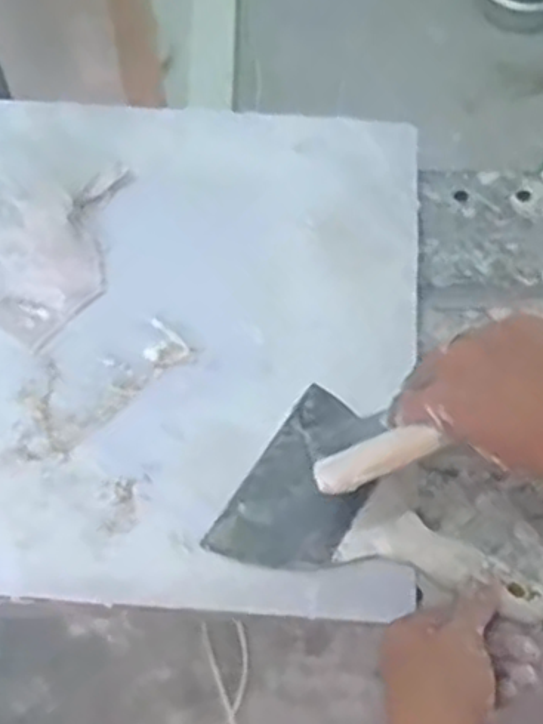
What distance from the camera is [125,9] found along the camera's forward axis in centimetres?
106.0

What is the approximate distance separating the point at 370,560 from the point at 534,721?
0.972 meters

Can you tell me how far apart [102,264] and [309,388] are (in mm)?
185

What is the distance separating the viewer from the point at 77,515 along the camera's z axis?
0.607 m

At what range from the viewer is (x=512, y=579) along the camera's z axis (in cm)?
55.8

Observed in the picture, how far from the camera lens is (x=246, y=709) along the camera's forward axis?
1.433 meters

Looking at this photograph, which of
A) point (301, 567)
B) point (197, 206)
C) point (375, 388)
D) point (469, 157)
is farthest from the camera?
point (469, 157)

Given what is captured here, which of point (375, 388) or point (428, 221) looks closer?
point (375, 388)

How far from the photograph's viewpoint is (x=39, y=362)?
663mm

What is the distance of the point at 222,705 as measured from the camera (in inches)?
56.60

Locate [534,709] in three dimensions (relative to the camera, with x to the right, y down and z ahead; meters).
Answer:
(0.411, 0.542, 1.397)

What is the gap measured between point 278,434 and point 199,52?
1.507 meters

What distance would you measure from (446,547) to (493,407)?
11.8 cm

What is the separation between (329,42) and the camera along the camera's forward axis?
203.0 cm

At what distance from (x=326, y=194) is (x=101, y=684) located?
102.8cm

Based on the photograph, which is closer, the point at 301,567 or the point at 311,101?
the point at 301,567

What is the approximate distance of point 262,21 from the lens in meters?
2.015

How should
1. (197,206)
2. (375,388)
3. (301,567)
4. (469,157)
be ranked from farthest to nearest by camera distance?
1. (469,157)
2. (197,206)
3. (375,388)
4. (301,567)

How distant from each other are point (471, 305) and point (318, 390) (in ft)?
0.460

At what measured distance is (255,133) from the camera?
769 mm

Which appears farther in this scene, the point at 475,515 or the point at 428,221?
the point at 428,221

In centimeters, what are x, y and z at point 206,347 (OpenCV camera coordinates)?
(-4.7, -1.0, 66.8)

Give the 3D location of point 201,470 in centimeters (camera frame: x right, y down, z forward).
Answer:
(-4.8, 7.4, 62.4)
